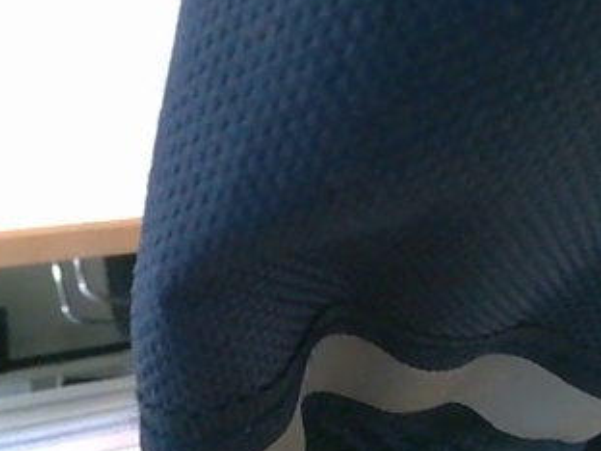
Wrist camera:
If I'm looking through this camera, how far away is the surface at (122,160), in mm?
about 634 millimeters
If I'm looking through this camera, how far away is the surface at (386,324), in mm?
about 76 millimeters
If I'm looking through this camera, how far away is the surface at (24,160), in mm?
about 588 millimeters
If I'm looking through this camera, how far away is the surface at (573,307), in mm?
about 78 millimeters
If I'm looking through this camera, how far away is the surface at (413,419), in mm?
about 89 millimeters
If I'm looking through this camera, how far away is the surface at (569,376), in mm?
about 86 millimeters
